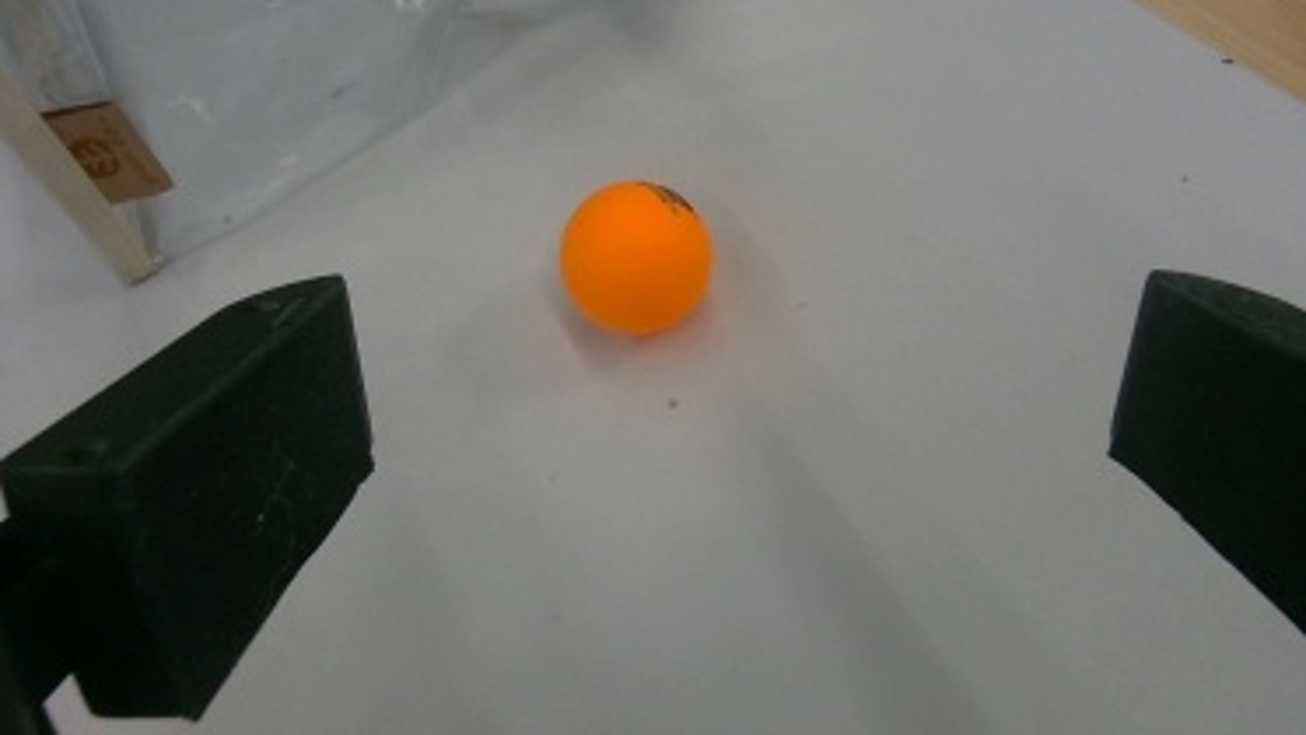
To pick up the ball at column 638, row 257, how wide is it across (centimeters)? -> Probably around 3.8 centimeters.
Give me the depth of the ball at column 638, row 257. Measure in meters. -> The camera is 0.186 meters from the ball at column 638, row 257.
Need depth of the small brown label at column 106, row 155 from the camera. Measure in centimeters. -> Maybe 21.1 centimeters.
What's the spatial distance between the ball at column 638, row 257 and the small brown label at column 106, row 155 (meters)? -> It's about 0.155 meters.
